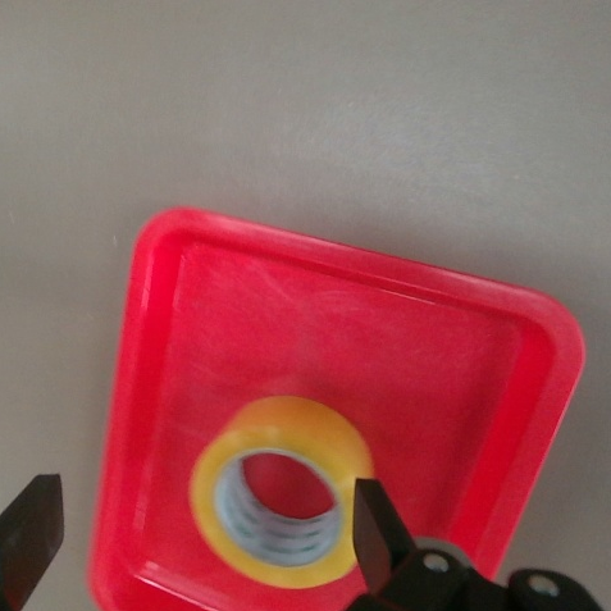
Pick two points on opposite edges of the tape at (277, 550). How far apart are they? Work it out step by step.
True size ~ 12.0 cm
Edges: (261, 582), (297, 397)
Size in the image = sqrt((297 - 261)**2 + (582 - 397)**2) = 188 px
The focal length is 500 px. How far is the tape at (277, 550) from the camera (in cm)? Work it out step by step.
Depth = focal length * true size / size in the image = 500 * 12.0 / 188 = 31.9 cm
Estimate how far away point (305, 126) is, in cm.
29.9
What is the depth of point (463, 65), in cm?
26.9
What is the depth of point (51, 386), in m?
0.398
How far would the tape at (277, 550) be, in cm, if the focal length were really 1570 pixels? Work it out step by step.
Depth = focal length * true size / size in the image = 1570 * 12.0 / 188 = 100.2 cm
